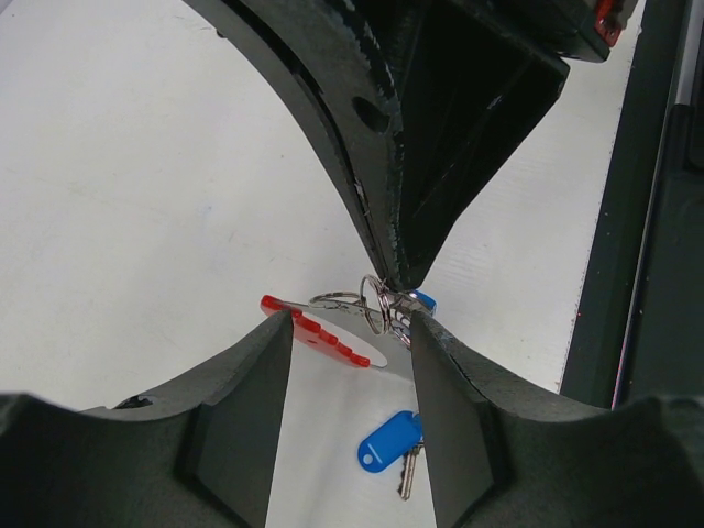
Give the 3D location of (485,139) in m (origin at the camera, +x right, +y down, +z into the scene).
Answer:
(0.038, -0.038, 0.126)

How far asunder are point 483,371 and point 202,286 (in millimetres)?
291

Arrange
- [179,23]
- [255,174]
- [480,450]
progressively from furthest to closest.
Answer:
[179,23], [255,174], [480,450]

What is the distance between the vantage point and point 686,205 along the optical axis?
309mm

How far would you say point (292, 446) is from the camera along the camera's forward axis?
0.943ft

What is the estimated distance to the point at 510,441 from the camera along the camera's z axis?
0.06 metres

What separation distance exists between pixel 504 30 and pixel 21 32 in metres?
0.63

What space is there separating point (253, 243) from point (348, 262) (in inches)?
3.18

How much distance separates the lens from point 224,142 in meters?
0.39

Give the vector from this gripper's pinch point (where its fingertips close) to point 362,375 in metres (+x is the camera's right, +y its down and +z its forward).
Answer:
(0.007, 0.055, 0.149)

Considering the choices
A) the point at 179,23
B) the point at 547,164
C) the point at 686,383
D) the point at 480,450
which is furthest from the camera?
the point at 179,23

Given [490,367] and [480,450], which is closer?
[480,450]

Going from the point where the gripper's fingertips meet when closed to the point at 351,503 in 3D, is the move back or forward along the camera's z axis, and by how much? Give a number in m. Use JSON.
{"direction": "forward", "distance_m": 0.120}

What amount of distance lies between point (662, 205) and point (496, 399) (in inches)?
12.56

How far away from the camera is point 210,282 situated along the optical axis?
0.34 meters

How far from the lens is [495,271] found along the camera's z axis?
313 mm

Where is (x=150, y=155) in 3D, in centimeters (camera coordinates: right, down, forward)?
(-19.2, -10.8, 40.2)

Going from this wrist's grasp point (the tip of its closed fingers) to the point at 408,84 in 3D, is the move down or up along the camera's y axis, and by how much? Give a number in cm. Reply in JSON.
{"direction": "up", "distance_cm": 5.8}

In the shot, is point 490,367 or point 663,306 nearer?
point 490,367

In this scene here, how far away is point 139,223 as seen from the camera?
375 millimetres

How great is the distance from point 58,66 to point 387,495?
1.782 ft

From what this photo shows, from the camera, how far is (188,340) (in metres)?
0.33

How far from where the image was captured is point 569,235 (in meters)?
0.32

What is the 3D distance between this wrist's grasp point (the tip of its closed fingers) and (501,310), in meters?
0.18

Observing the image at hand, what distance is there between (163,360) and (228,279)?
7.7cm

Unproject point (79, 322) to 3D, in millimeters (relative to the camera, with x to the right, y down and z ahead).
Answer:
(-223, 42, 347)

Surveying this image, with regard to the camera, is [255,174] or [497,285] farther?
[255,174]
